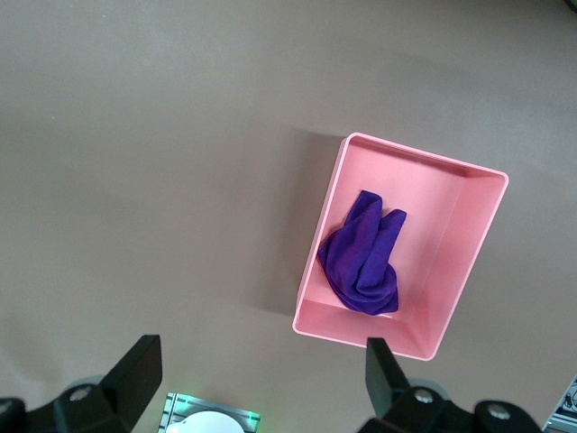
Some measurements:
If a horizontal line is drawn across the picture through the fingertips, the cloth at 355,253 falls above it.
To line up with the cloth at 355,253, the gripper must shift right.
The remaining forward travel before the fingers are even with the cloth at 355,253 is 0.404 m.
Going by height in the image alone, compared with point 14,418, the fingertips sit higher.
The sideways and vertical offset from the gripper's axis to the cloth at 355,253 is 0.121 m to the right and 0.045 m down.
